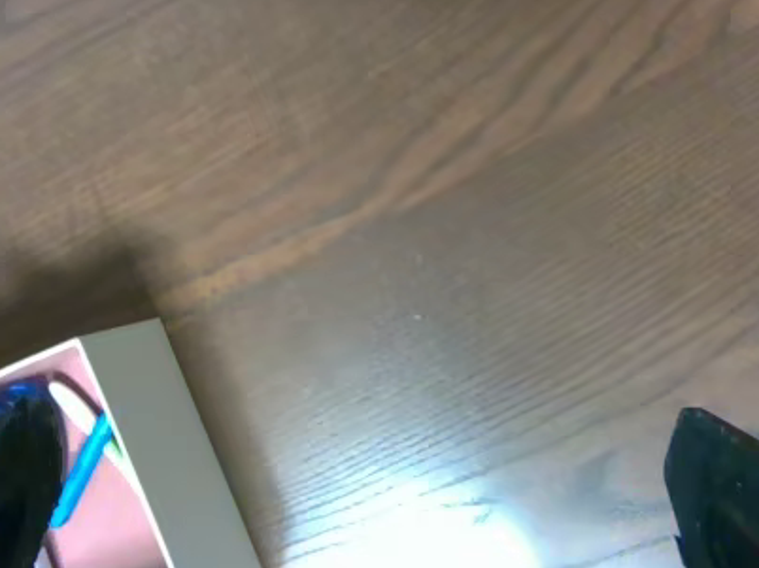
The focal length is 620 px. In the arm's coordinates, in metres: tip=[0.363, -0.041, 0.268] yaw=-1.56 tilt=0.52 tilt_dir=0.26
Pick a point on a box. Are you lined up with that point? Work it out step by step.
Box: pixel (155, 521)
Going straight down, the gripper lands at: (429, 320)
Gap right in the picture ≈ -0.133 m
Gap up in the picture ≈ -0.097 m
Picture right, in the arm's axes = (cos(yaw), sin(yaw)) = (cos(-1.56), sin(-1.56)) = (0.011, -1.000)
Picture up, in the arm's axes = (-sin(yaw), cos(yaw)) = (1.000, 0.011)
Move = gap right × picture right + gap up × picture up = -0.133 × (0.011, -1.000) + (-0.097) × (1.000, 0.011) = (-0.098, 0.132) m
Goal = tip + move = (0.363, -0.041) + (-0.098, 0.132) = (0.265, 0.091) m
Distance to move = √((-0.098)² + 0.132²) = 0.164 m
Lined up (within 0.02 m)? 0.164 ≥ 0.02, so no
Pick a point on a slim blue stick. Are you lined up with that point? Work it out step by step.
Slim blue stick: pixel (76, 495)
Going straight down, the gripper lands at: (429, 320)
Gap right in the picture ≈ -0.223 m
Gap up in the picture ≈ -0.114 m
Picture right, in the arm's axes = (cos(yaw), sin(yaw)) = (cos(-1.56), sin(-1.56)) = (0.011, -1.000)
Picture up, in the arm's axes = (-sin(yaw), cos(yaw)) = (1.000, 0.011)
Move = gap right × picture right + gap up × picture up = -0.223 × (0.011, -1.000) + (-0.114) × (1.000, 0.011) = (-0.116, 0.222) m
Goal = tip + move = (0.363, -0.041) + (-0.116, 0.222) = (0.247, 0.181) m
Distance to move = √((-0.116)² + 0.222²) = 0.250 m
Lined up (within 0.02 m)? 0.250 ≥ 0.02, so no
